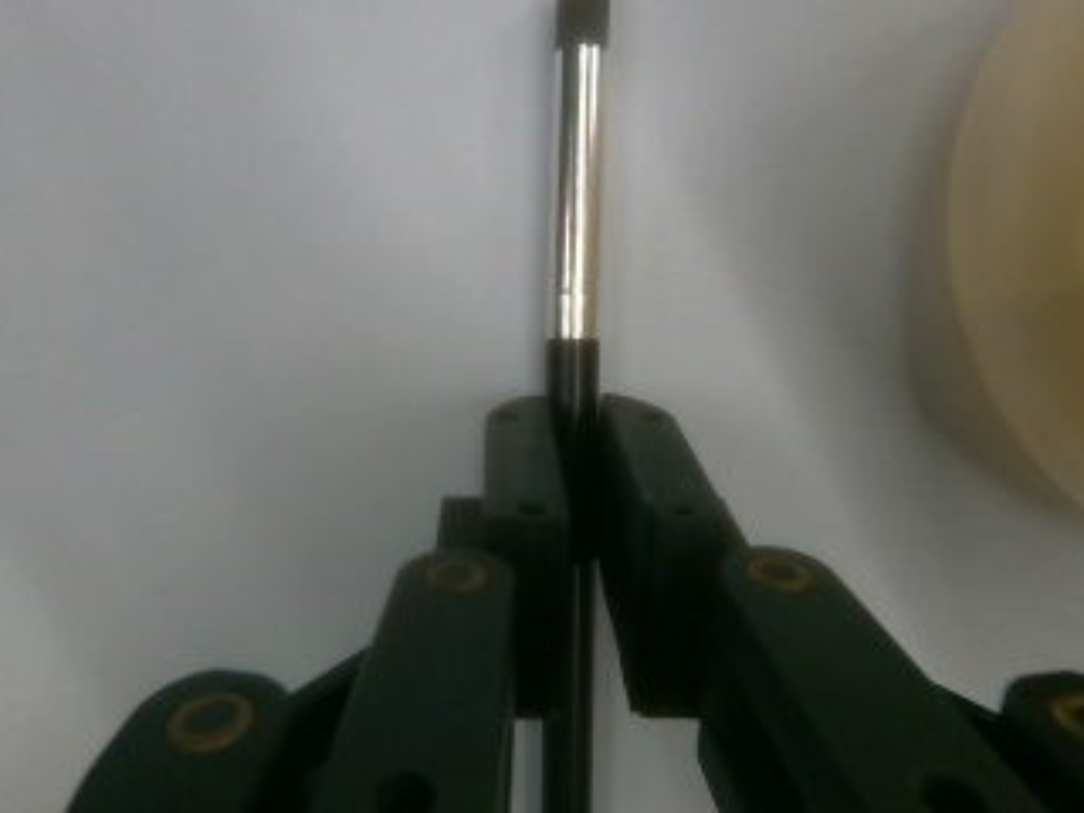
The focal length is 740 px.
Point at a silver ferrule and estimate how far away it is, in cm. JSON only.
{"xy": [580, 160], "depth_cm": 10.7}
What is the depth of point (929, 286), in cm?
11.4
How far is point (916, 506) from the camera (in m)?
0.115
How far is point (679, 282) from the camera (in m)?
0.112
